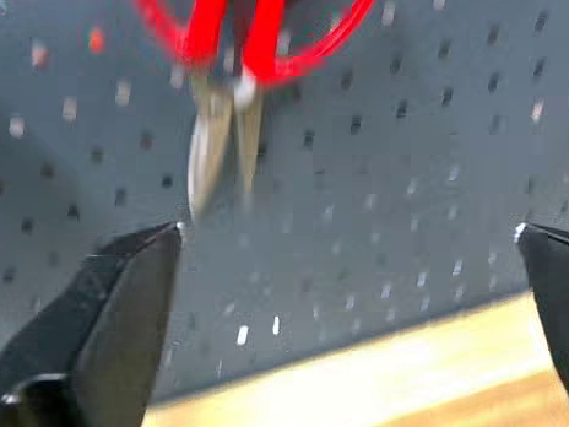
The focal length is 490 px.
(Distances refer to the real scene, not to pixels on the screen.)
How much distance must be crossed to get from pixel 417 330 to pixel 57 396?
260 millimetres

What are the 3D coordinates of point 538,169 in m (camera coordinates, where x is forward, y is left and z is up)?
(0.271, -0.147, 0.025)

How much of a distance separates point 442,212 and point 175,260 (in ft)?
0.690

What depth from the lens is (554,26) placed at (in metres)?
0.223

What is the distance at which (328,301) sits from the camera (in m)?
0.310

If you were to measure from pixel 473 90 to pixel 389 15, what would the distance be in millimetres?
61

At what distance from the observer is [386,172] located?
259mm

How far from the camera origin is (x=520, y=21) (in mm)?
220

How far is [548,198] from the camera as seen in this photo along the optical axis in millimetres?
284

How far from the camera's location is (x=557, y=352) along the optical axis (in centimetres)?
8.9

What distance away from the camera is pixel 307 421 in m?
0.276

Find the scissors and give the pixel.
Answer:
(272, 7)

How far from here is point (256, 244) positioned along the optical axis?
278 mm

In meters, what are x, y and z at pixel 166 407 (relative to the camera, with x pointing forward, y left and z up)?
(0.310, 0.075, -0.124)

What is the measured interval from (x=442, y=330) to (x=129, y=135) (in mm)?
206

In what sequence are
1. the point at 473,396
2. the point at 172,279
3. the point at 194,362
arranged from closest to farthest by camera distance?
1. the point at 172,279
2. the point at 473,396
3. the point at 194,362

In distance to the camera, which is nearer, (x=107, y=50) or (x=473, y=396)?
(x=107, y=50)

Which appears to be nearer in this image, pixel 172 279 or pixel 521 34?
pixel 172 279
